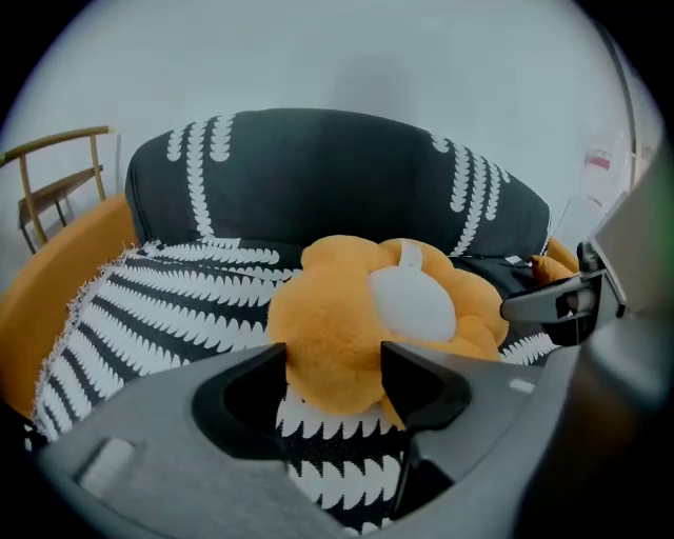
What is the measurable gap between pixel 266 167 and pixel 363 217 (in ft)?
0.696

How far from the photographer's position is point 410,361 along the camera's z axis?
6.1 cm

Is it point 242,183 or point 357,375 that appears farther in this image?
point 242,183

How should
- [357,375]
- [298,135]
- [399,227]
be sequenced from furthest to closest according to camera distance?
[399,227]
[298,135]
[357,375]

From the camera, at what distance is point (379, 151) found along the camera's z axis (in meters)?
0.260

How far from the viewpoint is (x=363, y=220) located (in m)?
0.316

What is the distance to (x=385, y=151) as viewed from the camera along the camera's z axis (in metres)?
0.261

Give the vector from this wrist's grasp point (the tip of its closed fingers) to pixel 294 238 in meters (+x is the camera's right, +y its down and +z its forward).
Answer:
(-0.098, -0.116, 0.212)

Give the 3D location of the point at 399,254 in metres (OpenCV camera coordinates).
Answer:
(0.070, -0.016, 0.172)

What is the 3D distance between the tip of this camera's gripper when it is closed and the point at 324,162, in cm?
29.5

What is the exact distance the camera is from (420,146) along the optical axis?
0.258 metres

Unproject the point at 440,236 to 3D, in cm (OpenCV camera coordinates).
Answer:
(25.2, -7.9, 34.5)

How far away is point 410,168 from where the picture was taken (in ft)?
0.907

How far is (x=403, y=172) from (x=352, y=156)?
109 millimetres

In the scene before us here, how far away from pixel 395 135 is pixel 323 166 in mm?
158

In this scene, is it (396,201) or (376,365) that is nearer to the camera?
(376,365)

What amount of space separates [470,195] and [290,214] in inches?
16.80

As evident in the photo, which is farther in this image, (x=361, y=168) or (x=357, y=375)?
(x=361, y=168)

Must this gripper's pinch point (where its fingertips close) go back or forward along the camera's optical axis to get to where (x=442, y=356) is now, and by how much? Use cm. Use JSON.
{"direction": "back", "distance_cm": 5.1}

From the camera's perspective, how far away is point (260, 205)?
283 mm

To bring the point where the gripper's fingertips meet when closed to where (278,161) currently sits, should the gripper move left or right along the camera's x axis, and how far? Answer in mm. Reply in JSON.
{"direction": "left", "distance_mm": 117}

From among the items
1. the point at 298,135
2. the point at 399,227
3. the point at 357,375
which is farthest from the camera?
the point at 399,227

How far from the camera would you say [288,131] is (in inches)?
9.05

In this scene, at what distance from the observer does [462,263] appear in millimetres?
355

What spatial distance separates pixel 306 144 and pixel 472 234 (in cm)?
45.2

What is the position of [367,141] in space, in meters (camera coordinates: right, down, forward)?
(0.056, -0.241, 0.252)
